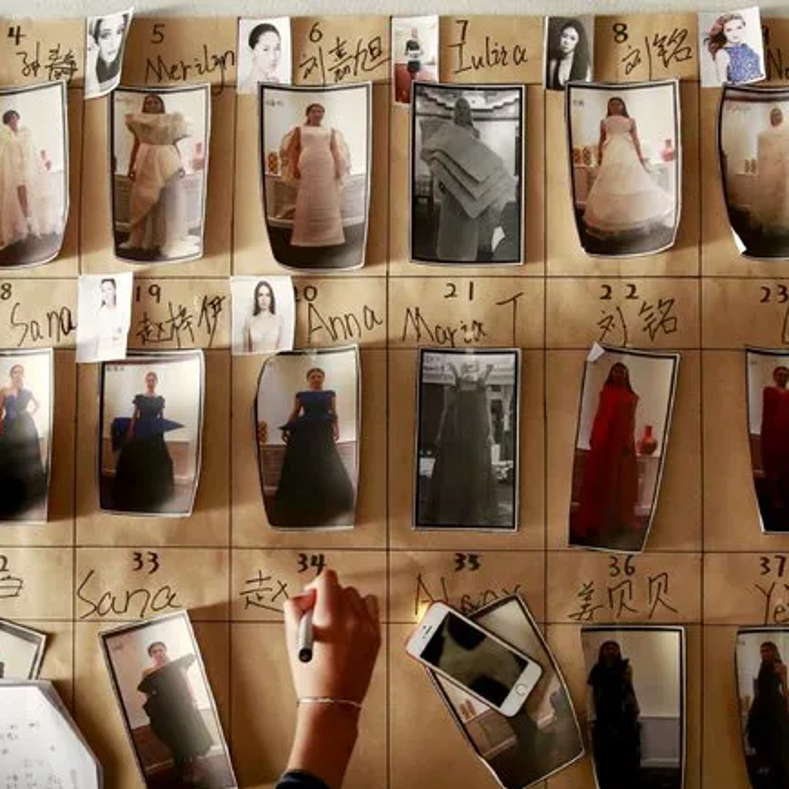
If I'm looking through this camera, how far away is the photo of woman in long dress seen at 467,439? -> 1.2 m from the camera.
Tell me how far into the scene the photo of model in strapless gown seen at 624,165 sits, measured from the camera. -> It's about 1.2 m away.
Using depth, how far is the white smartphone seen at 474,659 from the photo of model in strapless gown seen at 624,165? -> My estimate is 0.5 m.
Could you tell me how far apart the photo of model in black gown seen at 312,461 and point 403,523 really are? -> I'd say 0.1 m.
